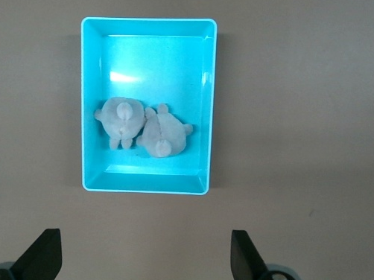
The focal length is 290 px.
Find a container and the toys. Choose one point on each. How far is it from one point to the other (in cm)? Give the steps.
Container: pixel (147, 60), depth ≈ 61.5 cm
Toys: pixel (146, 126), depth ≈ 59.2 cm
Difference across the image ≈ 14.2 cm
Depth difference = 61.5 − 59.2 = 2.3 cm
Straight-line distance = √(difference across the image² + depth difference²) = √(14.2² + 2.3²) = 14.4 cm
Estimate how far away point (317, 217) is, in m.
0.654
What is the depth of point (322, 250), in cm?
66.5
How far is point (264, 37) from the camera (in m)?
0.601
